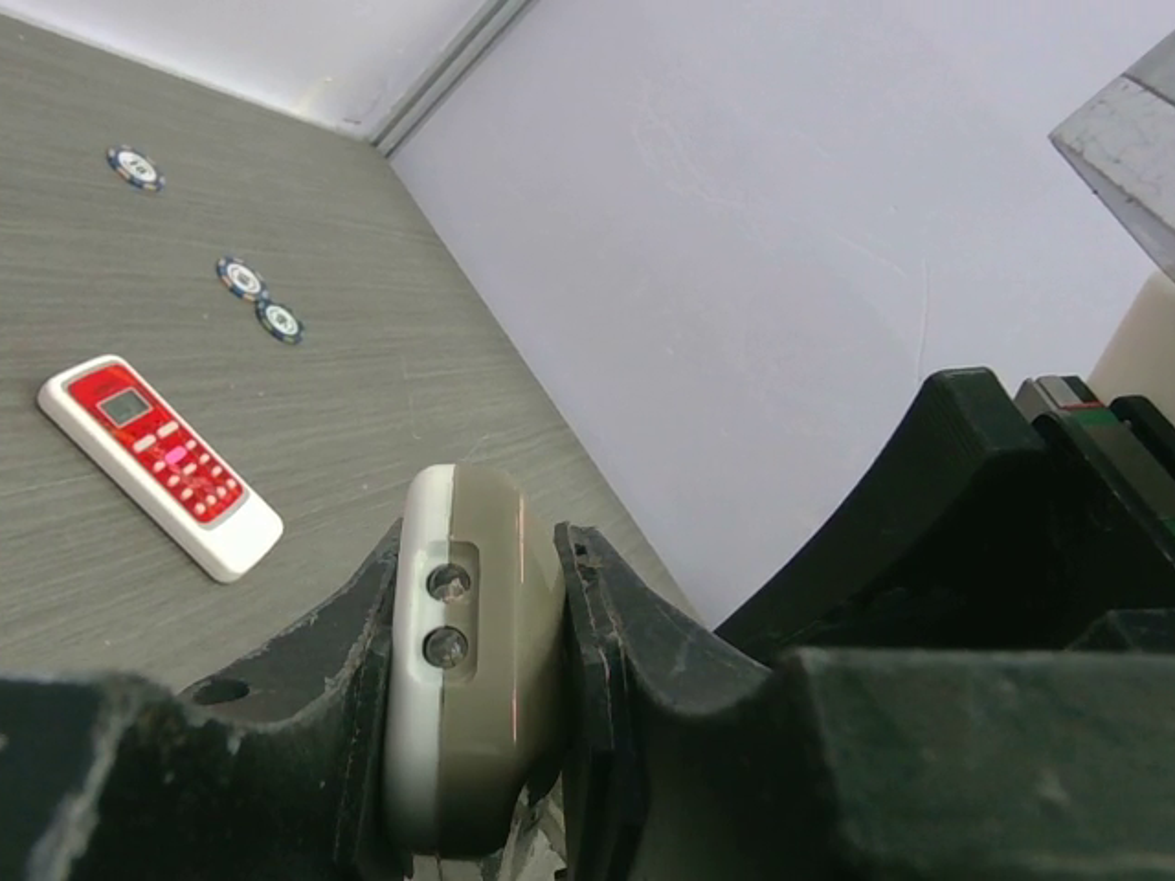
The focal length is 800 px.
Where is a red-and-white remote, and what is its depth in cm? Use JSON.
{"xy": [101, 402], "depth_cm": 39.4}
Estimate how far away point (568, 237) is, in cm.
88.9
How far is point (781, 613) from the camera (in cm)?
15.6
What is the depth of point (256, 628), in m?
0.40
